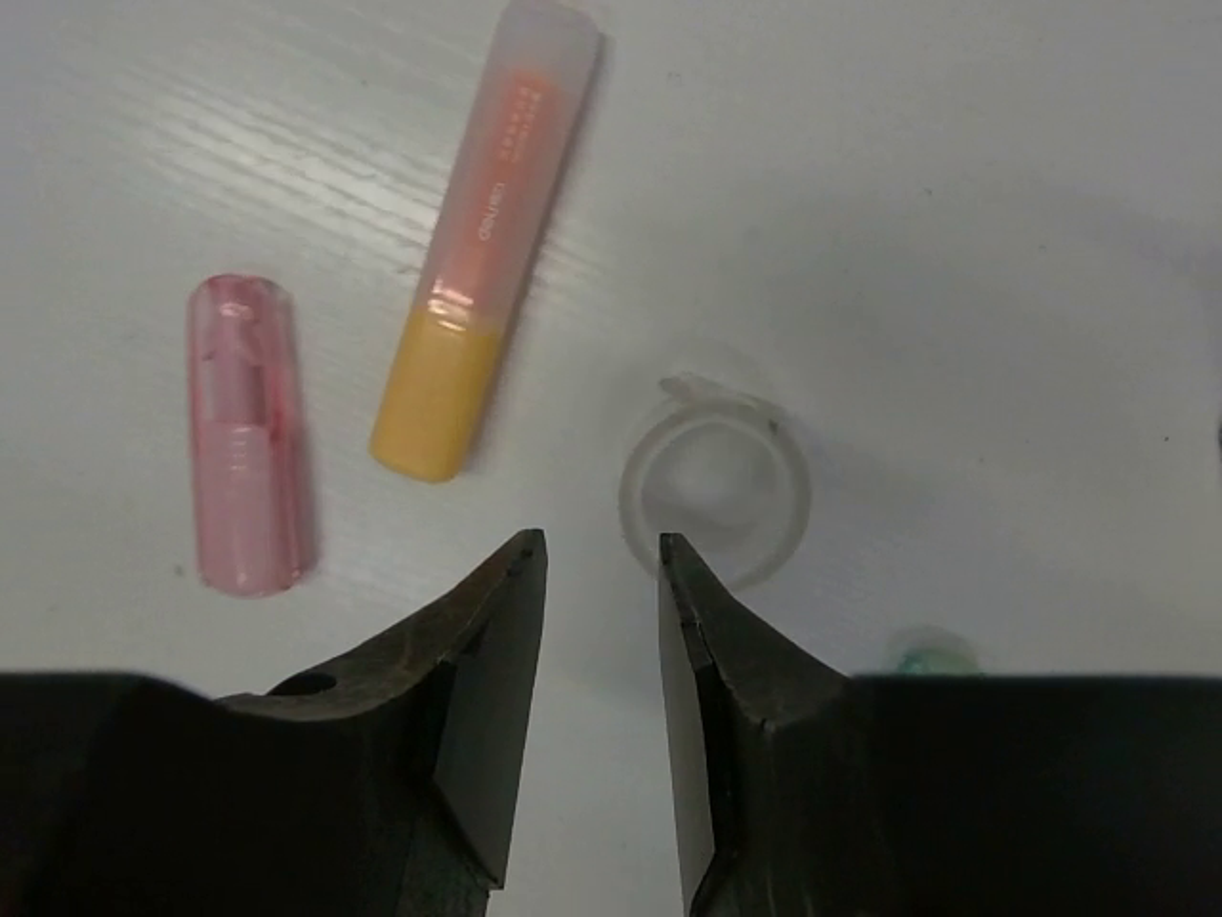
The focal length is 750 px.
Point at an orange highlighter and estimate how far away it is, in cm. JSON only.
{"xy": [545, 46], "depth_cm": 17.1}
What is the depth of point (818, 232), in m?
0.190
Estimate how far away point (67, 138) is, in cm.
18.1
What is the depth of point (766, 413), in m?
0.201
